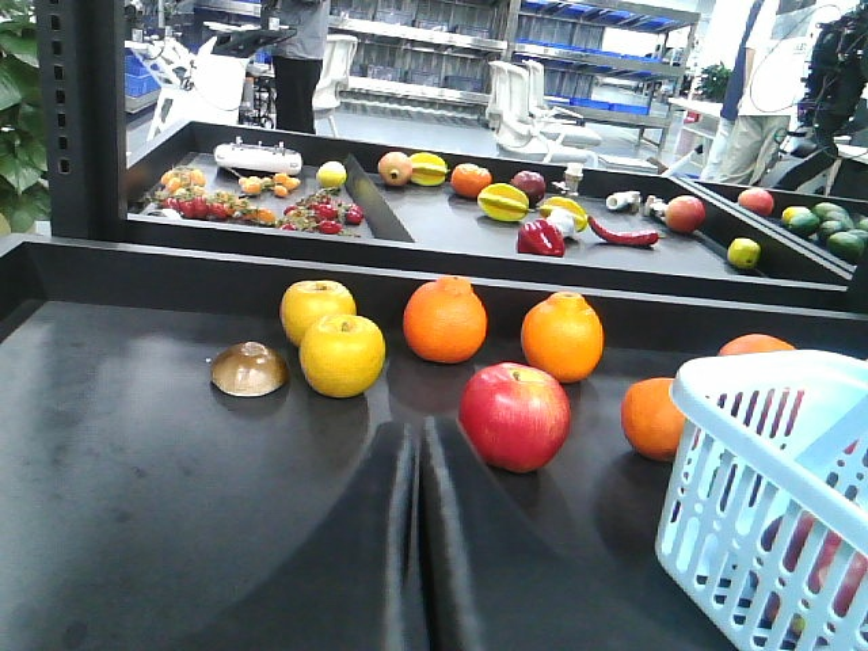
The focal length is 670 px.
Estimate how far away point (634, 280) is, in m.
1.00
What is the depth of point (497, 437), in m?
0.60
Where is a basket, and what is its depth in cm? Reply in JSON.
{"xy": [764, 529], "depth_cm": 42.5}
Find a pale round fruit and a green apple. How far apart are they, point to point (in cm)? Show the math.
Pale round fruit: pixel (342, 351), depth: about 67.7 cm
Green apple: pixel (742, 254), depth: about 134.0 cm
Offset in the image plane: about 72.7 cm
Depth offset = 134.0 - 67.7 = 66.3 cm
Distance = sqrt(offset in the image plane^2 + depth offset^2) = sqrt(72.7^2 + 66.3^2) = 98.4 cm
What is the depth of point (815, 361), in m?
0.56
